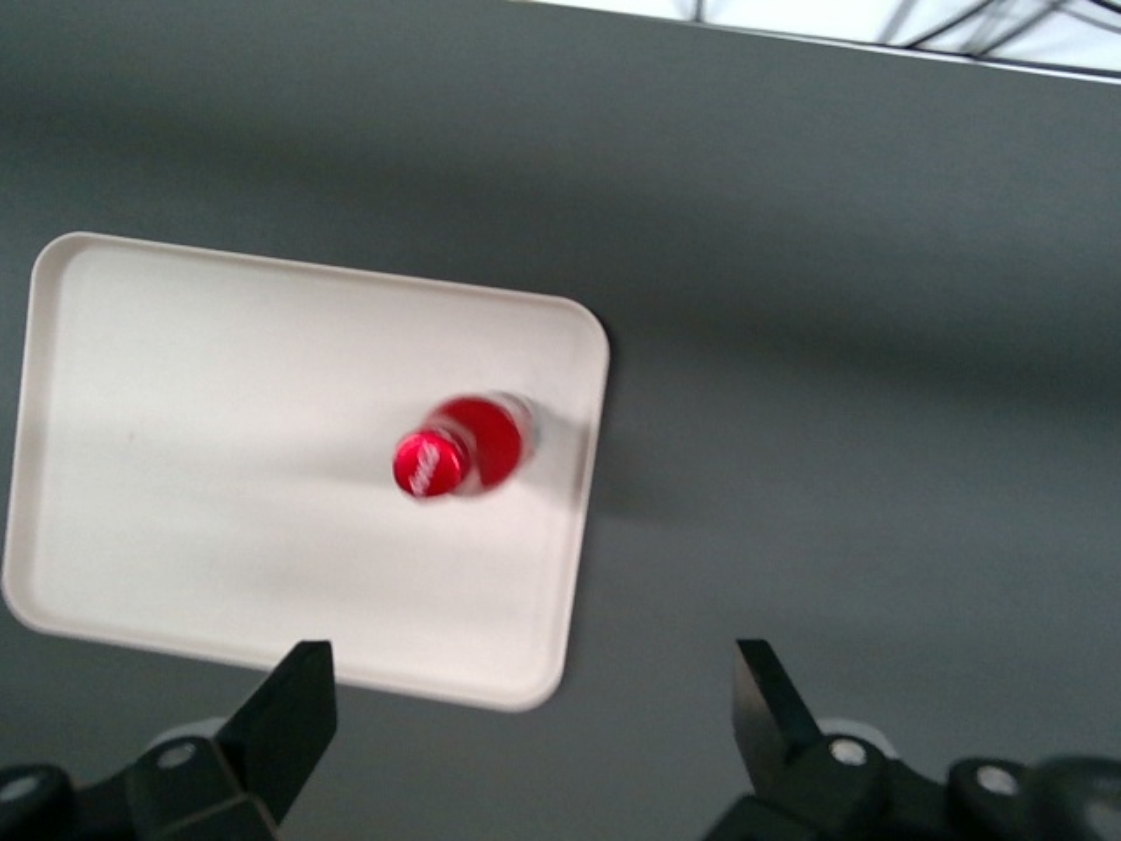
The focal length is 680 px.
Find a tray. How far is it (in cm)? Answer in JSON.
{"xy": [211, 438], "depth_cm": 43.9}
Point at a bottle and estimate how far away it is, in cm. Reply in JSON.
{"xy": [459, 449], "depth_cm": 27.1}
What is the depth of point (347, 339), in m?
0.43
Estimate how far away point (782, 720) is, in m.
0.10
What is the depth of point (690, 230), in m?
0.43
